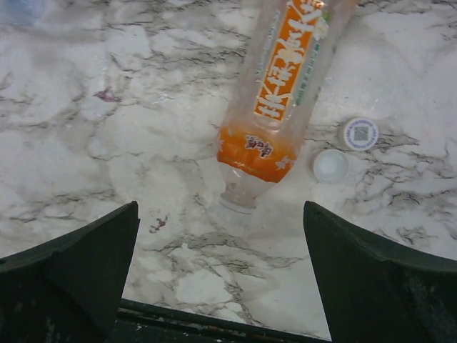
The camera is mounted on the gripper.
> What distance lies between the white bottle cap at 359,135 and the tips of the gripper (centimetres)? Digits only.
15.3
> is it lined up with the slim bottle at 288,60 within 3 cm or not
No
> how far in front of the tool tip is the slim bottle at 288,60, along the approach
Give it in centimetres. Digits only.
9.8
